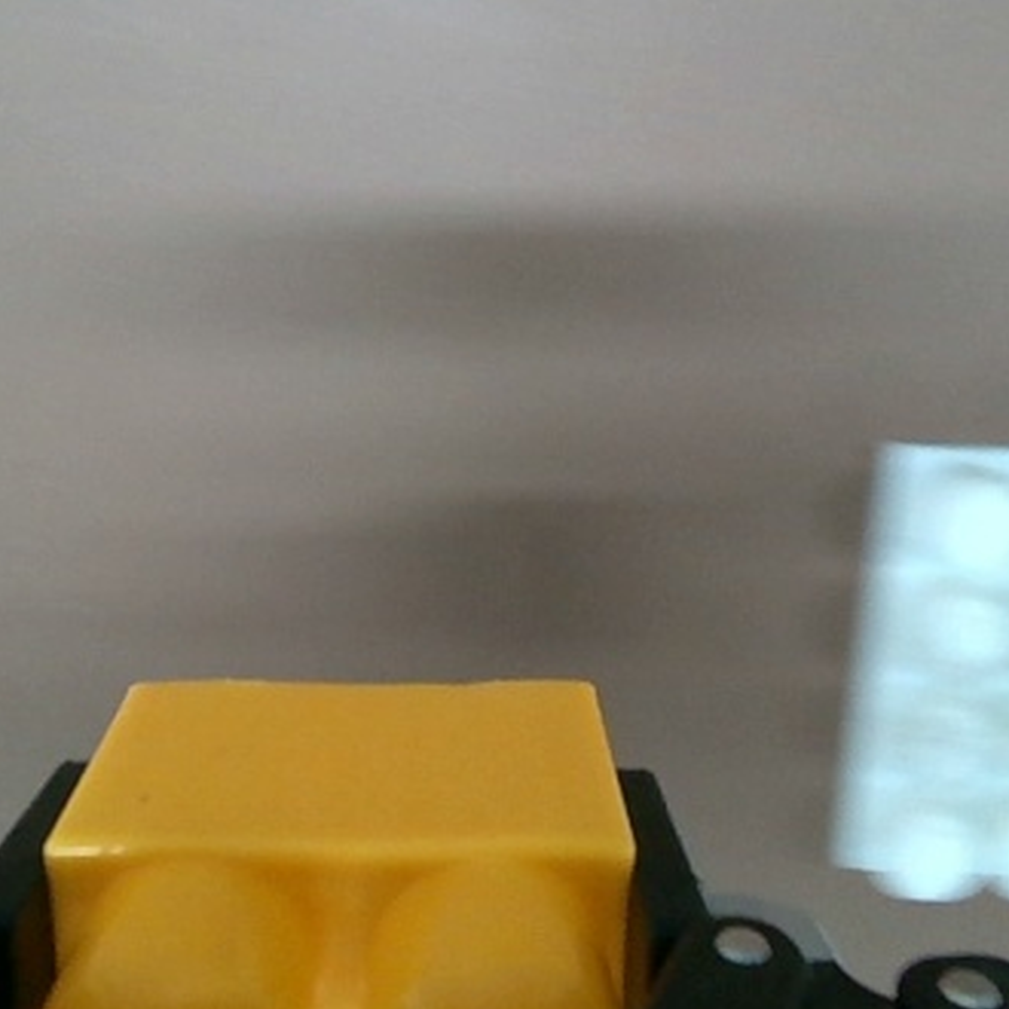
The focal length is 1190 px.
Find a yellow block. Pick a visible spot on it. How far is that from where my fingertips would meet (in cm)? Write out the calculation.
Where the fingertips would meet: pixel (357, 819), depth ≈ 16.4 cm
Yellow block: pixel (322, 885), depth ≈ 12.5 cm
Ahead = object depth - fingertip depth = 12.5 - 16.4 = -3.9 cm
Right of the fingertips ≈ -0.1 cm
Down from the fingertips ≈ -0.8 cm
Distance = sqrt(ahead^2 + right^2 + down^2) = sqrt((-3.9)^2 + (-0.1)^2 + (-0.8)^2) = 4.0 cm
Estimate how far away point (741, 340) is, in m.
0.306
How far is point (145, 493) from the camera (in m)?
0.320
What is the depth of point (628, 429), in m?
0.313
